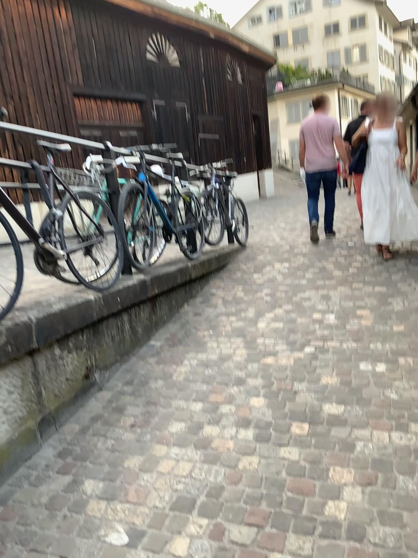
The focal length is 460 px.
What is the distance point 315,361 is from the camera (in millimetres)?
2961

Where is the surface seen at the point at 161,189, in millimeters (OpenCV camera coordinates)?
(-458, -824, 4371)

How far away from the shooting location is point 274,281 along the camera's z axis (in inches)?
184

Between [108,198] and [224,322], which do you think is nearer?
[108,198]

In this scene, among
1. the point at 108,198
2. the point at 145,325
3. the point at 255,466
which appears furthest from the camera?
the point at 145,325

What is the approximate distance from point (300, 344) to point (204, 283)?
5.99ft

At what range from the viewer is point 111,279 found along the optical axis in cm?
321

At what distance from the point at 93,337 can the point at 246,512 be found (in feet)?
5.01

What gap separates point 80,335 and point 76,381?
273mm

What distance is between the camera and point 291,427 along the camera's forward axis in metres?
2.34

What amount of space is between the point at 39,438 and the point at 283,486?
1.31 meters

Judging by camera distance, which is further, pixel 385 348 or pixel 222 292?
pixel 222 292

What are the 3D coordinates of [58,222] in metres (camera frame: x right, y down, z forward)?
(-0.86, -0.31, 2.65)

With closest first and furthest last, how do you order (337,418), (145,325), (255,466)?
(255,466) < (337,418) < (145,325)

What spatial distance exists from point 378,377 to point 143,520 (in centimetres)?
156

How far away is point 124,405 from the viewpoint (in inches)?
108

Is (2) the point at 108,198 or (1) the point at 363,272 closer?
(2) the point at 108,198

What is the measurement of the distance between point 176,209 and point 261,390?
2577 mm

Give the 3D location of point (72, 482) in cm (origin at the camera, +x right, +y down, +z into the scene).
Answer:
(-64, 95, 215)

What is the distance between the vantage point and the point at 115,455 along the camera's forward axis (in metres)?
2.30

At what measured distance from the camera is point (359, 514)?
1791 mm

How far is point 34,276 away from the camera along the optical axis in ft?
11.7

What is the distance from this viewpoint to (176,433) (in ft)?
7.91
